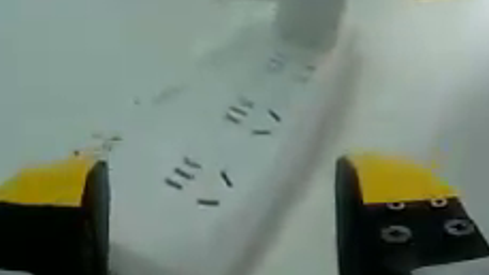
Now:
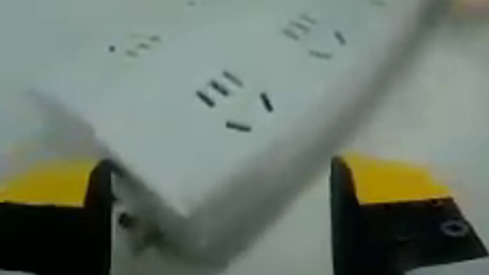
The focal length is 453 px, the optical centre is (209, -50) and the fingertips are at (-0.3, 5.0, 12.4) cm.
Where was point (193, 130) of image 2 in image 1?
[169, 210]
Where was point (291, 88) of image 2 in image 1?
[243, 165]
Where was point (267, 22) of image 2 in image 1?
[213, 110]
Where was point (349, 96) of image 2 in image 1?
[292, 166]
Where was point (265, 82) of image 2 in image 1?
[221, 162]
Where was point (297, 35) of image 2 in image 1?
[238, 118]
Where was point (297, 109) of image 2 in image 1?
[252, 182]
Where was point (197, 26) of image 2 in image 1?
[154, 121]
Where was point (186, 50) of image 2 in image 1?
[148, 143]
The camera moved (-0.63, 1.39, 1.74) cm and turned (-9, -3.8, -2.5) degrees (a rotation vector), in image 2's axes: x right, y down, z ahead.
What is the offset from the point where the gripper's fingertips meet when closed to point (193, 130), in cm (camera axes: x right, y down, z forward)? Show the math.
In image 1: (169, 210)
Lens distortion: too large to triangulate
Estimated depth ≈ 12.8 cm
Right of the camera ≈ -0.5 cm
Down from the camera ≈ 5.4 cm
From the fingertips = (right, down, depth) - fingertips = (-0.5, 5.4, 12.8) - (-0.3, 5.0, 12.4) = (-0.2, 0.4, 0.4) cm
Between the fingers? yes
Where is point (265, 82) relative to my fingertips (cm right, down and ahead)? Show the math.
In image 1: (221, 162)
Lens distortion: too large to triangulate
Estimated depth ≈ 14.8 cm
Right of the camera = (x - centre x) × depth / focal length = (265 - 209) × 14.8 / 453 = 1.8 cm
Down from the camera = (y - centre y) × depth / focal length = (82 - (-50)) × 14.8 / 453 = 4.3 cm
From the fingertips = (right, down, depth) - fingertips = (1.8, 4.3, 14.8) - (-0.3, 5.0, 12.4) = (2.1, -0.7, 2.4) cm
Between the fingers? no
